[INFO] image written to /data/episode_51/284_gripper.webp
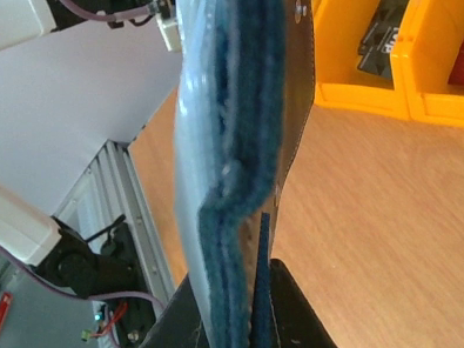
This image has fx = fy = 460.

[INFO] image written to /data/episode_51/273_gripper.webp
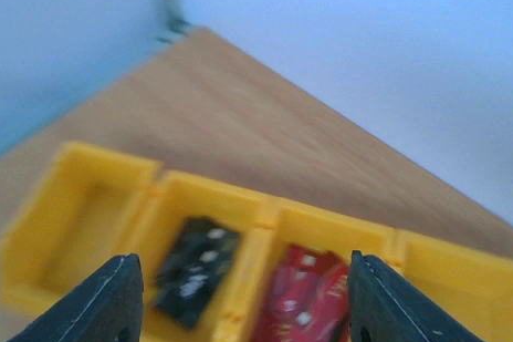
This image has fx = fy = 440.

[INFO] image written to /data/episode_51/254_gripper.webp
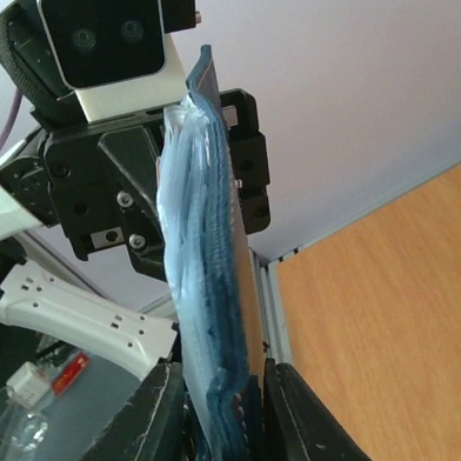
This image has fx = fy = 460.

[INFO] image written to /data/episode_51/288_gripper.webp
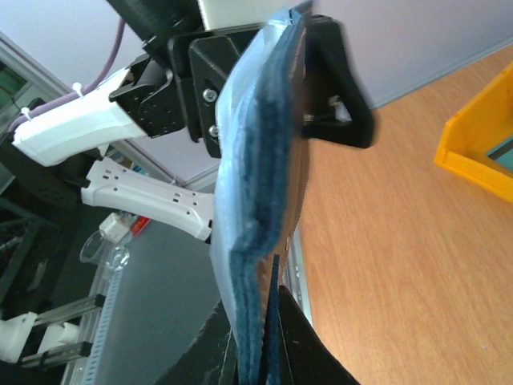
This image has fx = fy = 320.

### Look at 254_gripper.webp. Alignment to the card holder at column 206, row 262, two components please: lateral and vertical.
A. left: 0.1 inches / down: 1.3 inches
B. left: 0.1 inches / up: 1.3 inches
B

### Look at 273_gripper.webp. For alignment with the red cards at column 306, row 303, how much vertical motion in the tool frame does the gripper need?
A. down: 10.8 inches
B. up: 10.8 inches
A

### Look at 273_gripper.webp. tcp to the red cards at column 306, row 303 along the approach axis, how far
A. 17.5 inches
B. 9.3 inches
B

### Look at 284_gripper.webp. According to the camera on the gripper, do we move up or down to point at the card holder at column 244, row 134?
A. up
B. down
A

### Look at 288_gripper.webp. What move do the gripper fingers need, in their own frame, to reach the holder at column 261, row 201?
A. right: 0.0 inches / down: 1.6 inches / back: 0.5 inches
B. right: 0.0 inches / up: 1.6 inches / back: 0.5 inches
B

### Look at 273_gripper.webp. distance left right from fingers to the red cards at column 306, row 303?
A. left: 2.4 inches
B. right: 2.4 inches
B

